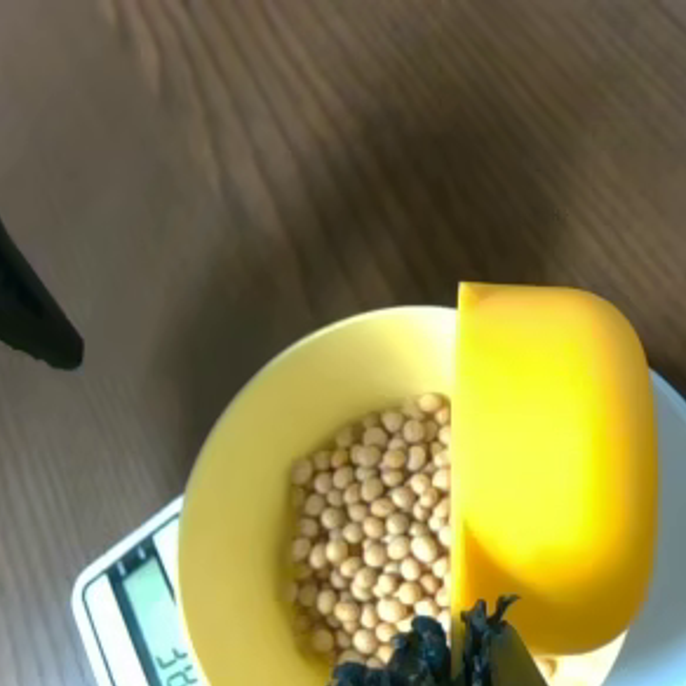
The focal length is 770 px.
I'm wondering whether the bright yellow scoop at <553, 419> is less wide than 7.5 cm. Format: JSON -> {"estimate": true}
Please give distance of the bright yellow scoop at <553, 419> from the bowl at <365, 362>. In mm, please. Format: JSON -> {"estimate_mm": 105}
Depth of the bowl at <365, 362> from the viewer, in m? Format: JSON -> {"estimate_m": 0.213}
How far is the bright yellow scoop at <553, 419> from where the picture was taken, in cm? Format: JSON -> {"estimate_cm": 11.6}
